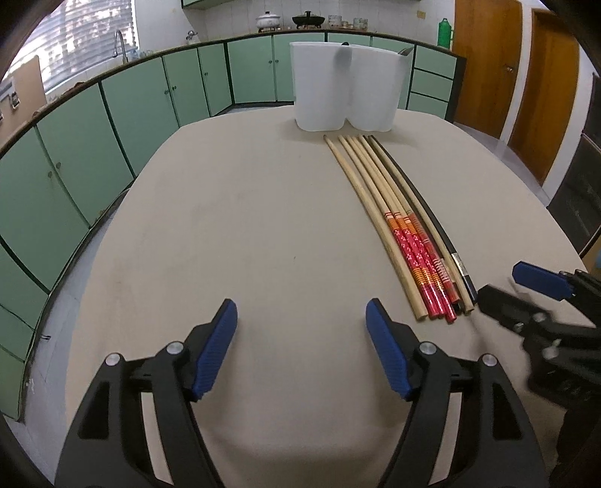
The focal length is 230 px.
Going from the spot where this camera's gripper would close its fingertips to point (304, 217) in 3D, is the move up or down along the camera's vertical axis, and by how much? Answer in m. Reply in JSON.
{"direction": "up", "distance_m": 0.056}

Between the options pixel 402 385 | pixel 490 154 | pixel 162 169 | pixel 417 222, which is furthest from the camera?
pixel 490 154

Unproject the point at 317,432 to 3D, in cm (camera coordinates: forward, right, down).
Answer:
(8.1, 0.7, 8.6)

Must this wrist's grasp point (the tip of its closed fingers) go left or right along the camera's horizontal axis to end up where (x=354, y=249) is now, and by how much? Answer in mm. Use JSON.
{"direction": "right", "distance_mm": 34}

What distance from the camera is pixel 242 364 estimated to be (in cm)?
10.3

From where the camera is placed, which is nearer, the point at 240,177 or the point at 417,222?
the point at 417,222

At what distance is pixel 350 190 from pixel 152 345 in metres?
0.187

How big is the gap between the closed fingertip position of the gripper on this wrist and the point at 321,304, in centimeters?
1.2

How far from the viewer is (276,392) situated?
95mm

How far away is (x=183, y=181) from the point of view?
0.211 m

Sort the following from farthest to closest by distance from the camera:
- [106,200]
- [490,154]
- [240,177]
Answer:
[106,200]
[490,154]
[240,177]

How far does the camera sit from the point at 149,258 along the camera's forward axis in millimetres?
148

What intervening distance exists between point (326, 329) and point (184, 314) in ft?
0.273

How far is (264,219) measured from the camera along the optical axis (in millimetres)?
169

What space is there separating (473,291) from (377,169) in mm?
139

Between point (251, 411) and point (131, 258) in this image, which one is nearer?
point (251, 411)

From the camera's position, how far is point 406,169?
213mm

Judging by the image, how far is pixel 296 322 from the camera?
0.118 m

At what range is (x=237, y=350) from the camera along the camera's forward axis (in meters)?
0.109

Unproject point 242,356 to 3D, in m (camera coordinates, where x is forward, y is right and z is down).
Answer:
(0.106, -0.031, 0.057)

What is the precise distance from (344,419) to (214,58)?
7.434ft

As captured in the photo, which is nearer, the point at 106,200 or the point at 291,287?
the point at 291,287

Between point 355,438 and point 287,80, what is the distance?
7.311 feet

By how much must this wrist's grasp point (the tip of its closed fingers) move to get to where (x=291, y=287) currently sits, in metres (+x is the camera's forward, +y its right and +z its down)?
(0.001, -0.006, -0.011)

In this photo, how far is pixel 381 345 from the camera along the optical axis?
0.090m

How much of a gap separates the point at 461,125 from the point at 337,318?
9.136ft

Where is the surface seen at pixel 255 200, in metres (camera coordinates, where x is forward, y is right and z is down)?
(0.183, -0.038, -0.037)
